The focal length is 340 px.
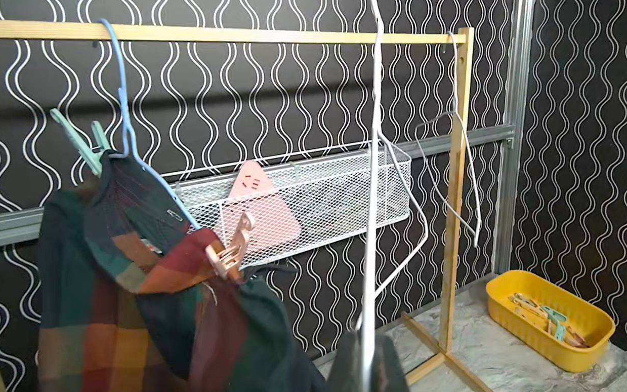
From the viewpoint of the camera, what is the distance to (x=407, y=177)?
0.598 meters

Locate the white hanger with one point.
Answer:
[372,202]

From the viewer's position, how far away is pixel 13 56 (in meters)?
0.467

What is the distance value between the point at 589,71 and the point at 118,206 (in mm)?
875

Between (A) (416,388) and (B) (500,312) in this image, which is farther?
(B) (500,312)

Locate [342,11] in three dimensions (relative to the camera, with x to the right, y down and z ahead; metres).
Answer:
(0.054, -0.317, 0.597)

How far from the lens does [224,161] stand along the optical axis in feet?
1.932

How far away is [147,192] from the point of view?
37.7 centimetres

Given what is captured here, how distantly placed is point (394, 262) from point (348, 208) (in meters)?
0.325

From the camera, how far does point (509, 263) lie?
960 mm

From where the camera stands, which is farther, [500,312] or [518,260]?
[518,260]

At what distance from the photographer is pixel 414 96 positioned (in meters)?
0.706

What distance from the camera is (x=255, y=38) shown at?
0.349 meters

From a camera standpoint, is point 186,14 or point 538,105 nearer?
point 186,14

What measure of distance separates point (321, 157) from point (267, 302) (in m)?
0.411

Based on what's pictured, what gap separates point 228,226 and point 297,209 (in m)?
0.095

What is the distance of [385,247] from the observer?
78.8cm

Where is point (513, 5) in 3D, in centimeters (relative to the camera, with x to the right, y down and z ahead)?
(50.2, -44.7, 74.6)
